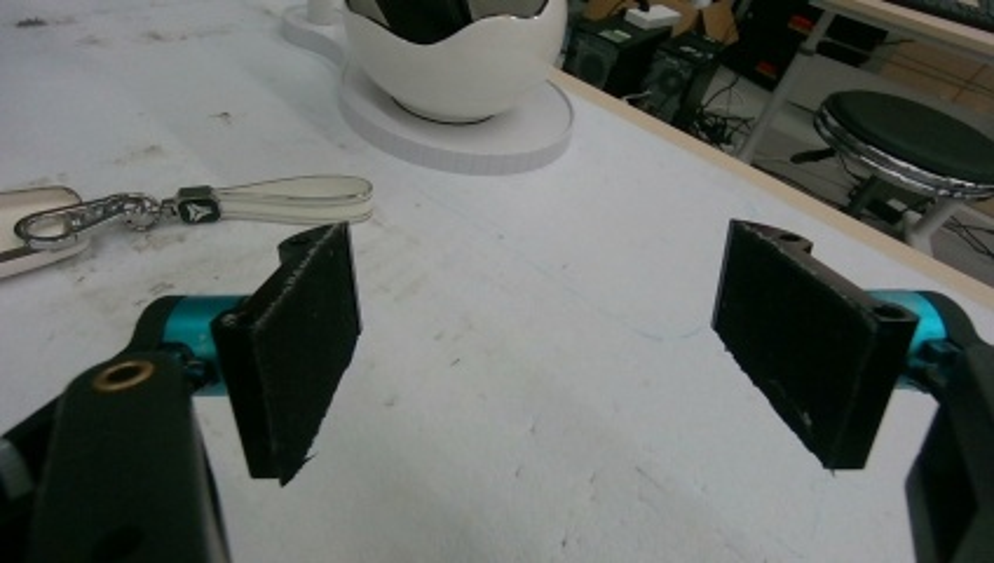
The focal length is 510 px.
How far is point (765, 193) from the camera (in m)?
0.363
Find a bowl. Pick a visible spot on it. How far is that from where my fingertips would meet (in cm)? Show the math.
Where the fingertips would meet: pixel (536, 320), depth ≈ 11.2 cm
Bowl: pixel (453, 55), depth ≈ 26.6 cm
Forward = object depth - fingertip depth = 26.6 - 11.2 = 15.4 cm
Right of the fingertips ≈ -3.1 cm
Down from the fingertips ≈ -12.7 cm
Straight-line distance = sqrt(forward^2 + right^2 + down^2) = sqrt(15.4^2 + (-3.1)^2 + (-12.7)^2) = 20.2 cm
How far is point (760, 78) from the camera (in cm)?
243.5
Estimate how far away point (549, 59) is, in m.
0.297
